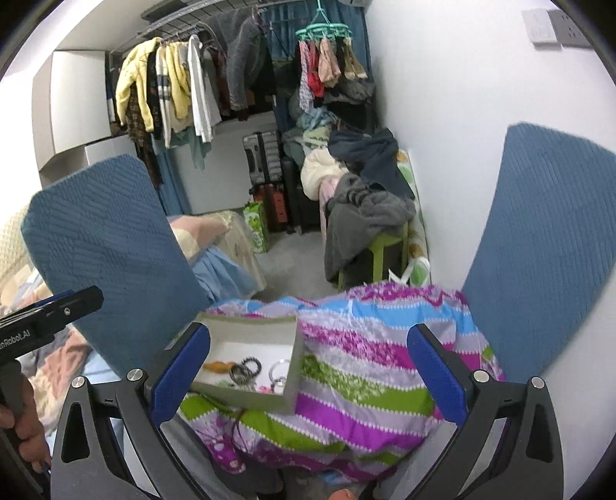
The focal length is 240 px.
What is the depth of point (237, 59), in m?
0.924
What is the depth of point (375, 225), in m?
0.823
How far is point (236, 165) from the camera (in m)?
2.172
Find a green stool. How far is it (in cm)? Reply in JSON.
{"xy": [385, 240], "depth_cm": 86.9}
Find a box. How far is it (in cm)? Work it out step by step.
Location: (255, 217)
Edge pixels: (252, 202), (261, 253)
Size in the image = √((261 - 252)² + (253 - 202)²) = 52 px
Real size ≈ 36.9 cm
Distance from the camera = focal length · real size / size in the image = 240 · 36.9 / 52 = 170.3 cm
